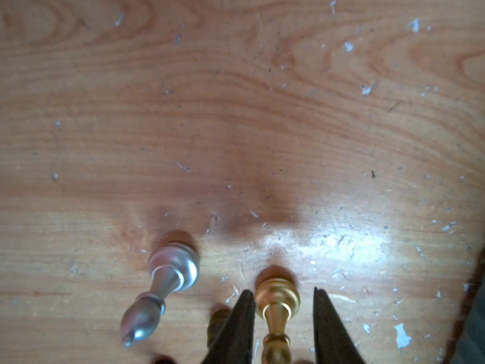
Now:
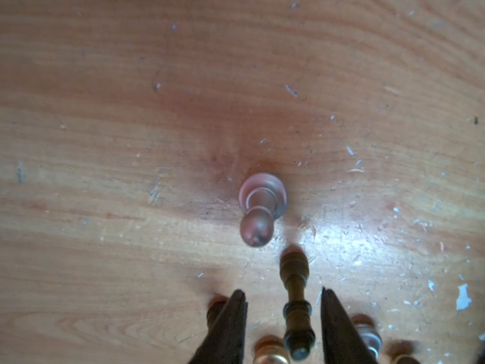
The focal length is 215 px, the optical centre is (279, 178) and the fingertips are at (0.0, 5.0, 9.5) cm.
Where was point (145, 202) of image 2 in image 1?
[68, 279]
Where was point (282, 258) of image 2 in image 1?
[211, 316]
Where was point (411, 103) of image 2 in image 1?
[304, 166]
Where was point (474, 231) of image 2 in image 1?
[398, 274]
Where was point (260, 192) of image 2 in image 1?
[163, 269]
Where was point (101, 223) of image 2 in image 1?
[31, 300]
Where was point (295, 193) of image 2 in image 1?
[210, 257]
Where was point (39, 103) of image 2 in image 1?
out of view
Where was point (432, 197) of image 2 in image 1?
[347, 248]
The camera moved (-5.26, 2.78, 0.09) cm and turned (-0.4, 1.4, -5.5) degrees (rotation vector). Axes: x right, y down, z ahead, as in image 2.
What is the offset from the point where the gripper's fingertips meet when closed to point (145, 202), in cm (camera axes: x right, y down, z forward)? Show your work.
Same point in image 1: (68, 279)
Lens distortion: small
Corrected for the turn = (68, 279) rotated by (0.4, -1.4, 5.5) degrees = (49, 258)
Disparity in x = 49 - 145 = -96 px
Pixels from centre = 49 - 279 = -230 px
Depth = (focal length · move right - pixels from centre · move ahead) / disparity = (215 · (-5.26) - (-230) · 0.09) / (-96) = (-1130.9 - (-20.7)) / (-96) = -1110.2 / (-96) = 11.6 cm
Right of the camera = (x - centre x) · depth / focal length = (145 - 279) · 11.6 / 215 = -7.2 cm
Down from the camera = (y - centre y) · depth / focal length = (202 - 178) · 11.6 / 215 = 1.3 cm
From the fingertips = (right, down, depth) - fingertips = (-7.2, 1.3, 11.6) - (0.0, 5.0, 9.5) = (-7.2, -3.7, 2.1) cm
Between the fingers? no
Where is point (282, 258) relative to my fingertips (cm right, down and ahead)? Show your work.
Same point in image 1: (211, 316)
Lens distortion: small
Corrected for the turn = (211, 316) rotated by (0.4, -1.4, 5.5) degrees = (193, 308)
Disparity in x = 193 - 282 = -89 px
Pixels from centre = 193 - 279 = -86 px
Depth = (focal length · move right - pixels from centre · move ahead) / disparity = (215 · (-5.26) - (-86) · 0.09) / (-89) = (-1130.9 - (-7.74)) / (-89) = -1123.16 / (-89) = 12.6 cm
Right of the camera ≈ 0.2 cm
Down from the camera ≈ 4.4 cm
From the fingertips = (right, down, depth) - fingertips = (0.2, 4.4, 12.6) - (0.0, 5.0, 9.5) = (0.2, -0.6, 3.1) cm
Between the fingers? no
